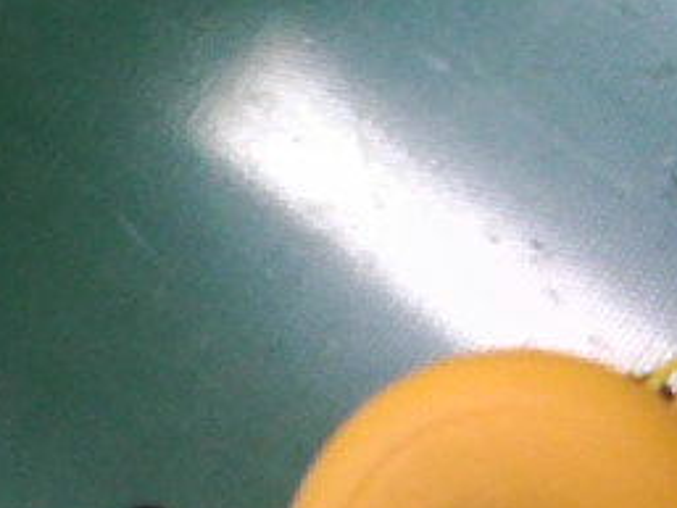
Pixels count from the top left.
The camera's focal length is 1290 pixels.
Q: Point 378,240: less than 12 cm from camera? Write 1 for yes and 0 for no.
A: 0
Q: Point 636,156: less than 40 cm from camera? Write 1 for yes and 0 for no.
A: 1
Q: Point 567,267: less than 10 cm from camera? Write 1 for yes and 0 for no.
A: 0
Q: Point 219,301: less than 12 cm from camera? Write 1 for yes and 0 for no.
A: 0
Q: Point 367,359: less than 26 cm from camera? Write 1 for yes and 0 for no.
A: 1
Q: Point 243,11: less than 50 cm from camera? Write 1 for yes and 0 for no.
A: 1
